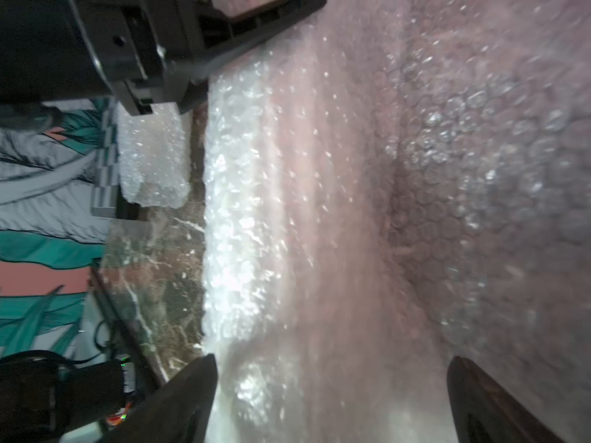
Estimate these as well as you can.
I need the approach-axis distance from the fingertips to the bubble wrap located at (153, 137). Measure in millimetres.
210 mm

what correction lines the end effector up with the bubble wrap located at (153, 137)? horizontal and vertical
Measure in millimetres.
left by 190 mm and up by 50 mm

